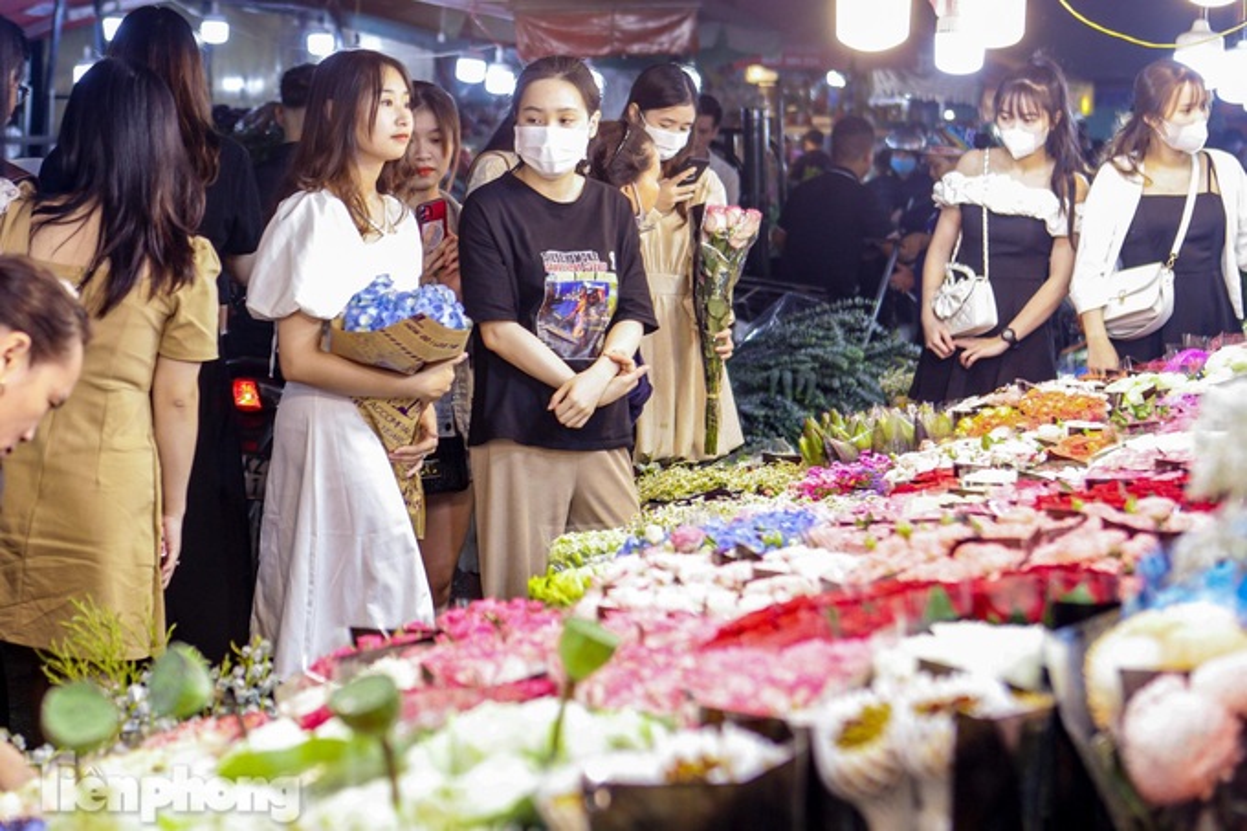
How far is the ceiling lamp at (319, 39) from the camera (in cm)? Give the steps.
Opposite edges: (319, 23), (319, 60)
Actual size ≈ 27.2 cm
Size in the image = 60 − 23 = 37 px
Focal length ≈ 1650 px
Distance from the camera = focal length × actual size ÷ size in the image = 1650 × 27.2 ÷ 37 = 1213.0 cm
